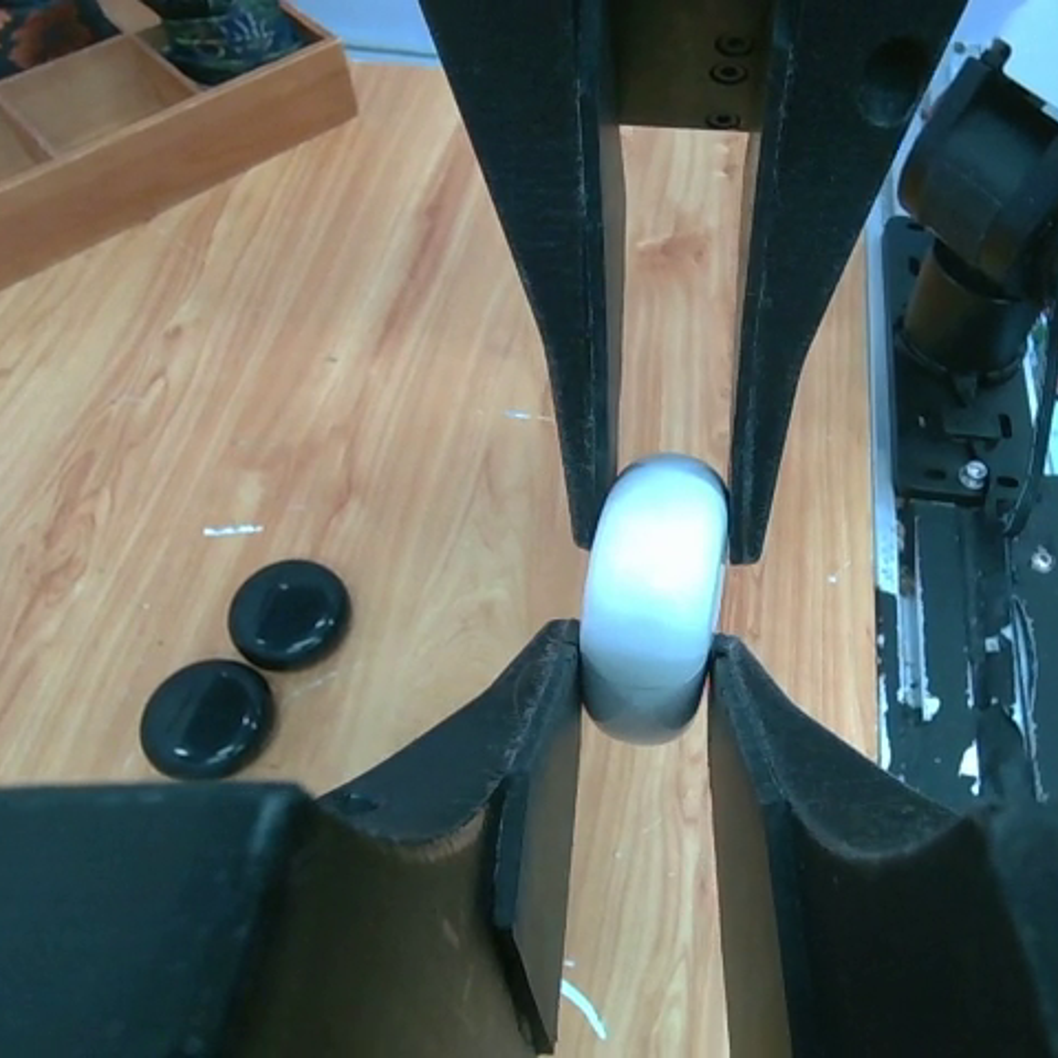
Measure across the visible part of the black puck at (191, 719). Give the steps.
Actual size ~ 4.9 cm
Edge pixels: (142, 719), (274, 719)
Size in the image = 274 - 142 = 132 px
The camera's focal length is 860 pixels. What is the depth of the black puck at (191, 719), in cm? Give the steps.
Distance from the camera = focal length * actual size / size in the image = 860 * 4.9 / 132 = 31.9 cm
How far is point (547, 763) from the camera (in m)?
0.097
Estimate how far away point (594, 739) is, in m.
0.349
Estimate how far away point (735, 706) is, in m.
0.104
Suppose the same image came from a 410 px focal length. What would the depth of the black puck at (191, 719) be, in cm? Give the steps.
Distance from the camera = focal length * actual size / size in the image = 410 * 4.9 / 132 = 15.2 cm
